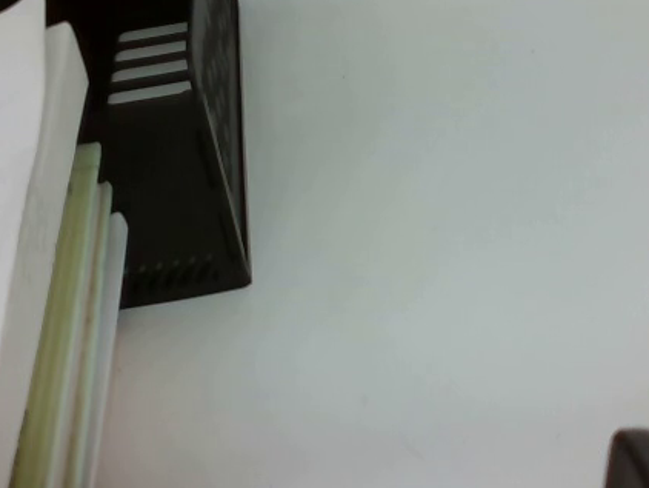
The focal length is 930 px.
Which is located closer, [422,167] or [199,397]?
[199,397]

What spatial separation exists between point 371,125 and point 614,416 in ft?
0.655

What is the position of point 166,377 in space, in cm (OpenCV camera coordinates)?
(-5.9, 5.0, 34.9)

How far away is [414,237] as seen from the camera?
38.9 cm

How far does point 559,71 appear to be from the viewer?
0.468 m

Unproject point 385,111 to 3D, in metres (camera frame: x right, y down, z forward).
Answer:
(0.030, -0.066, 0.464)

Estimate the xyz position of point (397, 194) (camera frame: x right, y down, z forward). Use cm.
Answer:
(3.2, -2.2, 41.2)

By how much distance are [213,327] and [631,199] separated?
0.588 feet

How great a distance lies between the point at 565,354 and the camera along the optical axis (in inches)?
13.05

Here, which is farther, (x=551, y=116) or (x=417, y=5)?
(x=417, y=5)

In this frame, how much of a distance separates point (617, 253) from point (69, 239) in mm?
209

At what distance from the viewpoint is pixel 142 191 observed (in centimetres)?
34.2

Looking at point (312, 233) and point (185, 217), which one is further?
point (312, 233)

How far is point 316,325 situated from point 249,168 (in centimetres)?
11.4

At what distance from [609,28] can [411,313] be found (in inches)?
8.87

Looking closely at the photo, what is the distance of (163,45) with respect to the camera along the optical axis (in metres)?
0.553

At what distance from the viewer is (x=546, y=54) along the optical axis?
482 millimetres

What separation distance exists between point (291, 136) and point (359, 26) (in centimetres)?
10.7

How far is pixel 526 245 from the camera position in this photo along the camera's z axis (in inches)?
14.81

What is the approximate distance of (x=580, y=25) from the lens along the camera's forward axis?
498 mm

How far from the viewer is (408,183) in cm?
41.8

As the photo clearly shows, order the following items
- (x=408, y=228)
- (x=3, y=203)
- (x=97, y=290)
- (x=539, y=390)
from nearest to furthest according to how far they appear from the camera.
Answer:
(x=3, y=203) → (x=97, y=290) → (x=539, y=390) → (x=408, y=228)

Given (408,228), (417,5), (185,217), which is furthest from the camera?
(417,5)
